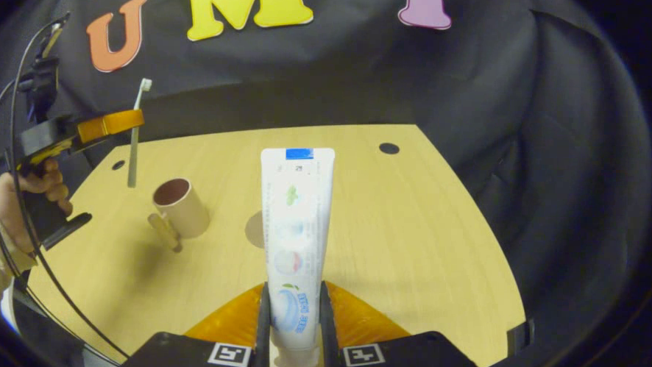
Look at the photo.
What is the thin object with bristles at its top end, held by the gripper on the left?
It is a toothbrush.
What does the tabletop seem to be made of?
Light-colored wood
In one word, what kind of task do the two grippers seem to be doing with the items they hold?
Toothbrushing
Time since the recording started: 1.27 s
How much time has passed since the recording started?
1.27 s have passed since the recording started.
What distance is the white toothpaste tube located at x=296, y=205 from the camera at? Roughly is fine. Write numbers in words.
Four inches.
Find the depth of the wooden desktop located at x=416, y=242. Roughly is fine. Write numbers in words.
Fourteen inches.
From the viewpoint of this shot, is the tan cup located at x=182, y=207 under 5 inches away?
No.
